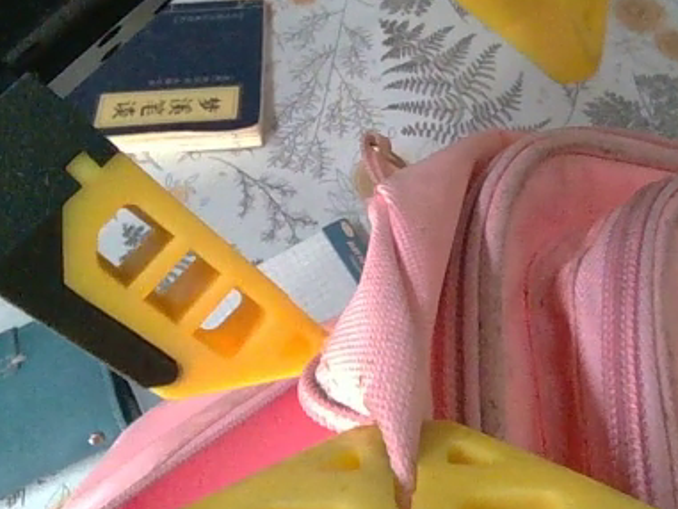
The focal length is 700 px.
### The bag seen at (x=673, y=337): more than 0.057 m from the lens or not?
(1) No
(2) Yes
(2) Yes

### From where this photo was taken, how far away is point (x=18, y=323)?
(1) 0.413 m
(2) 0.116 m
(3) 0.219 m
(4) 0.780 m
(1) 0.413 m

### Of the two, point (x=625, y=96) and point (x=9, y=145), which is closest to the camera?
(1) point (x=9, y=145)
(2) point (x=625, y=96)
(1) point (x=9, y=145)

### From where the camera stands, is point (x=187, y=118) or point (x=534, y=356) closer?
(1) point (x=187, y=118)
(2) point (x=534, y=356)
(2) point (x=534, y=356)

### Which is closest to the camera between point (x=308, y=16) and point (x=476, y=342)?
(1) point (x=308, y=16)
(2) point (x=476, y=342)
(2) point (x=476, y=342)

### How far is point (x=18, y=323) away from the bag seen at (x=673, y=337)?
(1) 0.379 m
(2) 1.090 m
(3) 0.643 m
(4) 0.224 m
(1) 0.379 m

